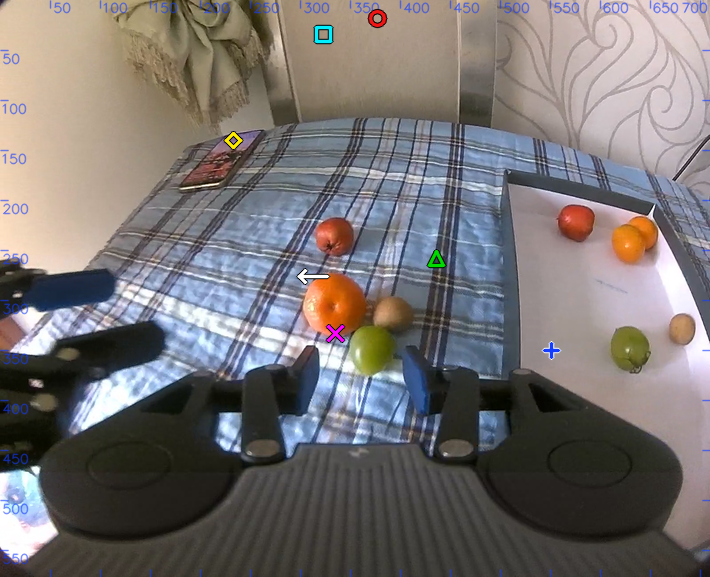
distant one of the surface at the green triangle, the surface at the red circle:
The surface at the red circle.
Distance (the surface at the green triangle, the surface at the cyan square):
42.7 cm.
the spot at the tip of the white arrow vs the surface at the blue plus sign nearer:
The surface at the blue plus sign.
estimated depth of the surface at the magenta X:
20.1 cm.
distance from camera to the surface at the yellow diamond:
46.6 cm.
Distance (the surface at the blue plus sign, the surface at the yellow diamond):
50.4 cm.
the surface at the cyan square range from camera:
42.4 cm.
